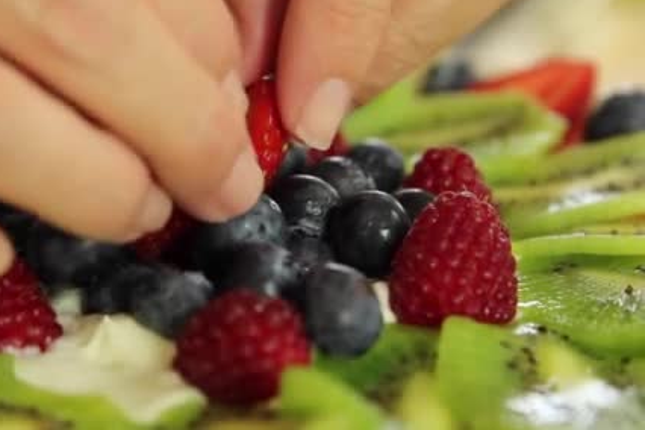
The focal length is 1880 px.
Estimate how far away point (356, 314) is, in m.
0.271
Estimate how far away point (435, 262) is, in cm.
28.4
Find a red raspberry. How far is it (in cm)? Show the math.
Pixel: (241, 347)
Edges: (176, 368), (302, 327)
Span in the image = sqrt((302 - 176)^2 + (368 - 327)^2) = 133 px
Physical span: about 1.8 cm
Distance from the camera = focal length * physical span / span in the image = 1880 * 1.8 / 133 = 25.4 cm
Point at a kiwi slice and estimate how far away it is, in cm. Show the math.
Pixel: (462, 124)
Edges: (345, 124), (563, 126)
Span in the image = sqrt((563 - 345)^2 + (126 - 124)^2) = 218 px
Physical span: about 4.9 cm
Distance from the camera = focal length * physical span / span in the image = 1880 * 4.9 / 218 = 42.3 cm
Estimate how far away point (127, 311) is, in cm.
28.3
